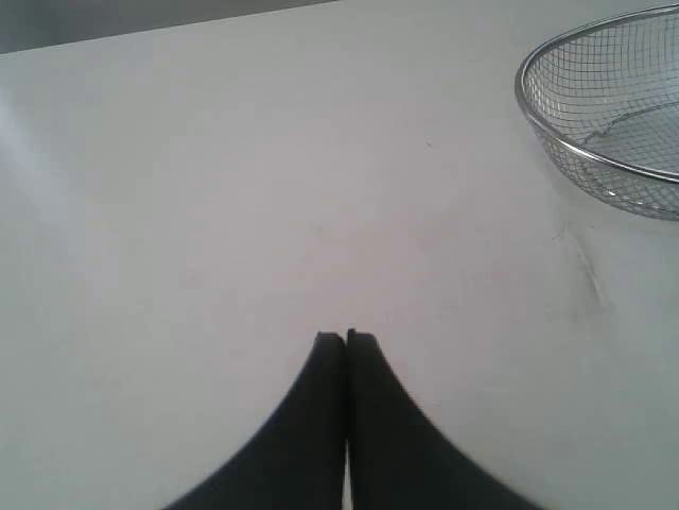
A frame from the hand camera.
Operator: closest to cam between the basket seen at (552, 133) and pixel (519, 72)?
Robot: basket seen at (552, 133)
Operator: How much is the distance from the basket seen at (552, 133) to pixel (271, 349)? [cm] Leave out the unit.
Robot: 20.1
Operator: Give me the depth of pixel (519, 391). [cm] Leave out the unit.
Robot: 24.8
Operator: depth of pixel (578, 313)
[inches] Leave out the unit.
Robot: 11.0
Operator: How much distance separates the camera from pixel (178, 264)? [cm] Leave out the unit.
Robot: 33.8
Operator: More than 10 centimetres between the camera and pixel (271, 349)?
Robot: Yes
